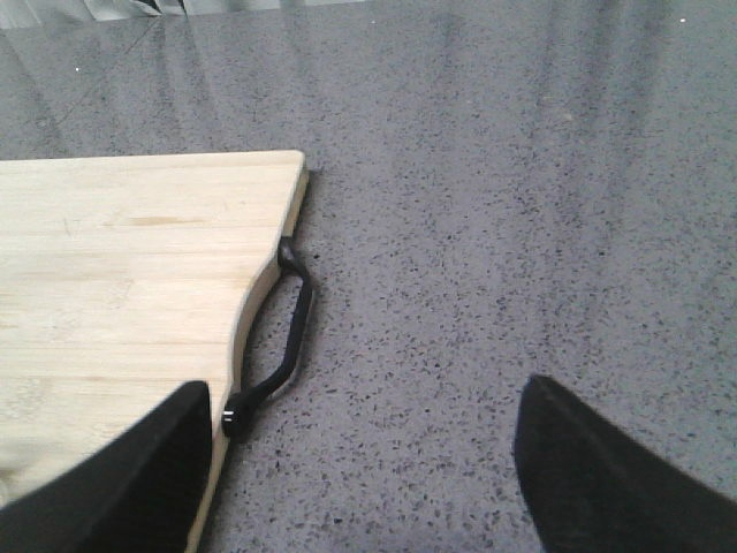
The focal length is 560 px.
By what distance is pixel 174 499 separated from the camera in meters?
0.095

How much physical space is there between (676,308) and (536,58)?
0.917ft

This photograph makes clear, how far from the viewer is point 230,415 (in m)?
0.221

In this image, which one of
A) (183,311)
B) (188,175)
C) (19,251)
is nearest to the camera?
(183,311)

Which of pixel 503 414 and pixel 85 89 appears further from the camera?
pixel 85 89

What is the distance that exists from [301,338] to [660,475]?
190 millimetres

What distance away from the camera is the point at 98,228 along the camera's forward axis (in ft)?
1.037

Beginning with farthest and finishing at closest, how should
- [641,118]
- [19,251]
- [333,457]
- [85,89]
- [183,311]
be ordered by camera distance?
1. [85,89]
2. [641,118]
3. [19,251]
4. [183,311]
5. [333,457]

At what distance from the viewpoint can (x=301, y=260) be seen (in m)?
0.293

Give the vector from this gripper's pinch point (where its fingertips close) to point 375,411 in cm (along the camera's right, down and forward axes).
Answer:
(0.1, 2.9, 11.6)

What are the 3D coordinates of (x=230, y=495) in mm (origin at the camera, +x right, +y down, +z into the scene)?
(-53, 87, 213)

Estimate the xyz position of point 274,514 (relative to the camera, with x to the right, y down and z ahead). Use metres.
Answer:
(-0.035, 0.091, 0.206)

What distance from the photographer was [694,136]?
358 mm

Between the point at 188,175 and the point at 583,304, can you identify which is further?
the point at 188,175

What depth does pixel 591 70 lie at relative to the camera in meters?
0.439

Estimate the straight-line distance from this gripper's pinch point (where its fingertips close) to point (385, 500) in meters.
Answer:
0.103

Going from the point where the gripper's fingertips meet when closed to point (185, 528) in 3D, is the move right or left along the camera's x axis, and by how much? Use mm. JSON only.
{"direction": "left", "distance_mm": 34}

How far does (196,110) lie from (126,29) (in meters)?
0.240

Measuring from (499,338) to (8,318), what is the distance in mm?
230

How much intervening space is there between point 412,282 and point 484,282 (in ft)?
0.117

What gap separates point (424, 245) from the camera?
12.07 inches

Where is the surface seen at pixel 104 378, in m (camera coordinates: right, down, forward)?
(-0.111, 0.047, 0.236)

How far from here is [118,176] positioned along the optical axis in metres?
0.355

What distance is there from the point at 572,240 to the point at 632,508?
0.783ft

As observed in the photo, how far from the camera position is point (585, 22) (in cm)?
50.9

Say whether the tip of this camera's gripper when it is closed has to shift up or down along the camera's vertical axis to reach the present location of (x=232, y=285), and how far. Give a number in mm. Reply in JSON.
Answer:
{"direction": "up", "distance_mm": 22}

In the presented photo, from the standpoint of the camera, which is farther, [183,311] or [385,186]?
[385,186]
